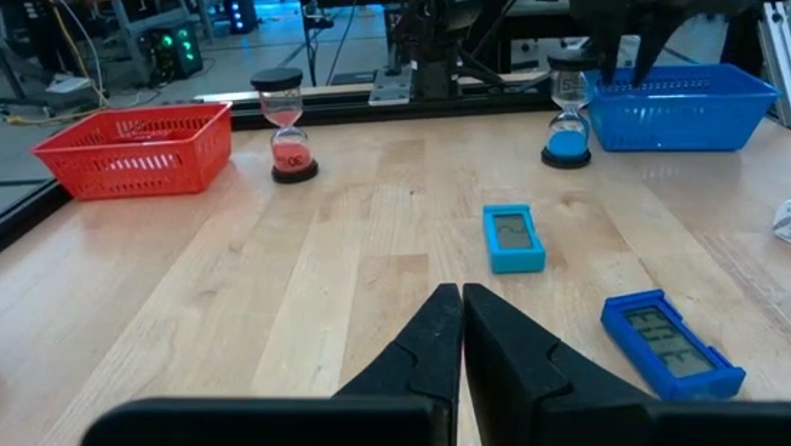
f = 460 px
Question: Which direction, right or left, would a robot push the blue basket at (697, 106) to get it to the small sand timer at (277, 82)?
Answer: left

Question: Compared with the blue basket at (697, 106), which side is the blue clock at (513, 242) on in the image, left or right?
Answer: left

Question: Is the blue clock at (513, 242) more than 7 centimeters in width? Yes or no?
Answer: no

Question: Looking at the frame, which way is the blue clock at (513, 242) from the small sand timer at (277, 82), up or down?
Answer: down

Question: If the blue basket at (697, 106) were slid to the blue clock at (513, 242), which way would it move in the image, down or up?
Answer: down

